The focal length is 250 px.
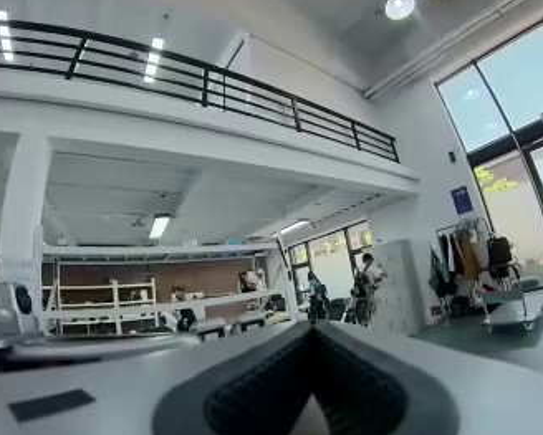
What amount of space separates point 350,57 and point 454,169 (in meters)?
3.393

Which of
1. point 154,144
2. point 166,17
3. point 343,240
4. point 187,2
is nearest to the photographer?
point 154,144

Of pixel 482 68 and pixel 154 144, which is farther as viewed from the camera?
pixel 482 68

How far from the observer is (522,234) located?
116.11 inches

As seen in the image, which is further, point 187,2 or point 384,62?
point 384,62

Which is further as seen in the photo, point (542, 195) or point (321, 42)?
point (321, 42)

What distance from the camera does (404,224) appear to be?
15.286 ft

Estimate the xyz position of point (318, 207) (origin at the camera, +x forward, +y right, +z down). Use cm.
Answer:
(534.7, 101.9, -20.9)

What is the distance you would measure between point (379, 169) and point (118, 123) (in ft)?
11.632

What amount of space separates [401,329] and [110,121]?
17.816ft

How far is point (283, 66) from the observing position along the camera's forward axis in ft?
12.550

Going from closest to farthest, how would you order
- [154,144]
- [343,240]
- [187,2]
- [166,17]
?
[154,144]
[187,2]
[166,17]
[343,240]

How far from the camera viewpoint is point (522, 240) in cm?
295.2

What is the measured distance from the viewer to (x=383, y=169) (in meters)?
3.745

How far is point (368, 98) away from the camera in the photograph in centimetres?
502.8

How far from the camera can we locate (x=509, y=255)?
2.738 m

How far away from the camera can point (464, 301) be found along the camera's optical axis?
11.327 feet

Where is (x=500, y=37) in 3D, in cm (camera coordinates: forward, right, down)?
(273.5, 412.7, -332.9)

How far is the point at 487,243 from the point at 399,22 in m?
4.870

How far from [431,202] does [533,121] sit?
242.6 centimetres

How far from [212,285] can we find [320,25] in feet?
24.072

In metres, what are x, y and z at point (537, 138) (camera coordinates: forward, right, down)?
(2.635, 4.377, -1.268)

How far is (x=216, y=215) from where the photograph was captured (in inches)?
187.13
